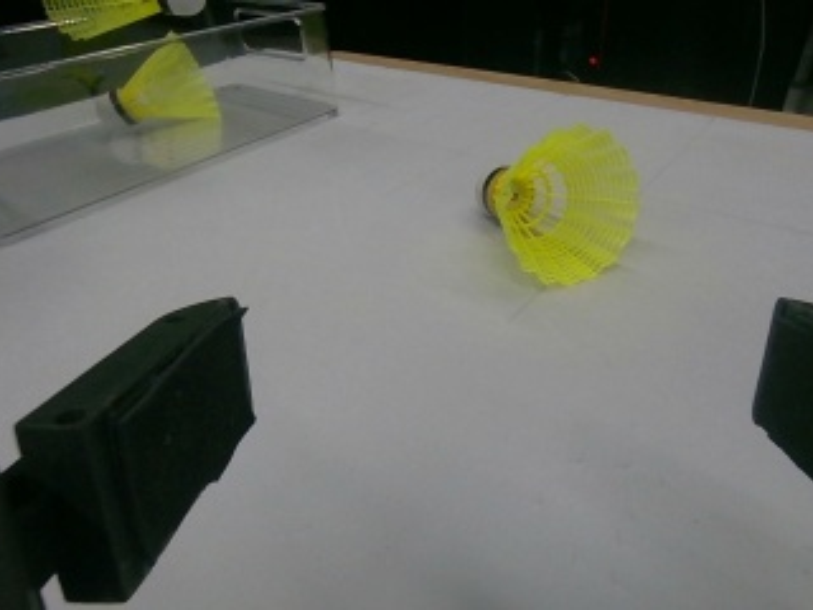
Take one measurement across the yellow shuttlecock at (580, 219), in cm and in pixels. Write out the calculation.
Real size ≈ 6.0 cm
Edges: (534, 145), (608, 264)
Apparent size = √((608 − 534)² + (264 − 145)²) = 140 px
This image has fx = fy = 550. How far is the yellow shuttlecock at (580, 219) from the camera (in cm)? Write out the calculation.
Distance = focal length × real size / apparent size = 550 × 6.0 / 140 = 23.6 cm
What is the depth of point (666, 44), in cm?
150.8
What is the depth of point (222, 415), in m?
0.086
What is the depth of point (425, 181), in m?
0.326
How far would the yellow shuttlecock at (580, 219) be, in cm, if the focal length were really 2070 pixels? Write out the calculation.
Distance = focal length × real size / apparent size = 2070 × 6.0 / 140 = 88.7 cm
